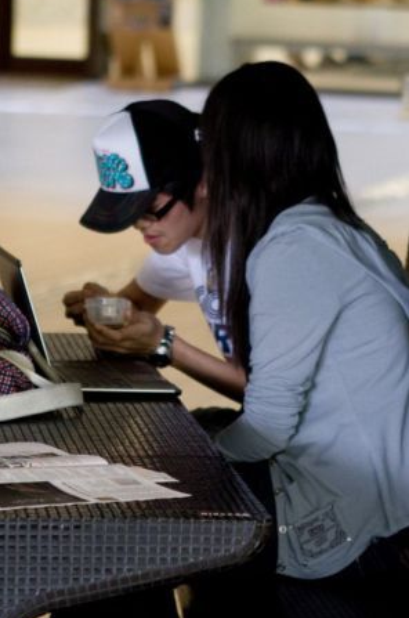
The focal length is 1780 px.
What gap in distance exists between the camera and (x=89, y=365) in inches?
131

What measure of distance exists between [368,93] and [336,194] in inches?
642

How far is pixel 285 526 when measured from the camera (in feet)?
9.57

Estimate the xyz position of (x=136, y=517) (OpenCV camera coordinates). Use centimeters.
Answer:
(-9, 26, 226)

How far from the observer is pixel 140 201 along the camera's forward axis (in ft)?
10.3

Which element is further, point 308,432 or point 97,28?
point 97,28

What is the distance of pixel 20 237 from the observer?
31.4ft

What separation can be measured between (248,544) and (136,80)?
53.8 feet

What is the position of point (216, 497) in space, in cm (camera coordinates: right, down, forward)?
(2, 25, 239)

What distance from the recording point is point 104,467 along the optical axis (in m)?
2.48

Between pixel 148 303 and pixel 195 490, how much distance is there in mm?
1375

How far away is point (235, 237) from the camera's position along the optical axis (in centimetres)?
293

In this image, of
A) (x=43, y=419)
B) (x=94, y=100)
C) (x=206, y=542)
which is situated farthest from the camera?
(x=94, y=100)

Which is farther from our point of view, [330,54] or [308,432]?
[330,54]

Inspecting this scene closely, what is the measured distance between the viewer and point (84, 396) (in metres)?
3.04

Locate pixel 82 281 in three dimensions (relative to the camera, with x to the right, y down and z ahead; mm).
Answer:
(-570, -128, 8282)

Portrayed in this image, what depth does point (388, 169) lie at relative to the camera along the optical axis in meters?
12.9

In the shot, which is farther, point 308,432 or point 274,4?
point 274,4

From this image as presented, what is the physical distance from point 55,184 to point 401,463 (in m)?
8.84

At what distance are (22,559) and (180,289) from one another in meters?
1.50

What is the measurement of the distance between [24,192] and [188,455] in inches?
342

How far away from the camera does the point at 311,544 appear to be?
114 inches

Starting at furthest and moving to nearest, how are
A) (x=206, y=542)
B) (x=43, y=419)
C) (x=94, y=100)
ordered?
(x=94, y=100) → (x=43, y=419) → (x=206, y=542)
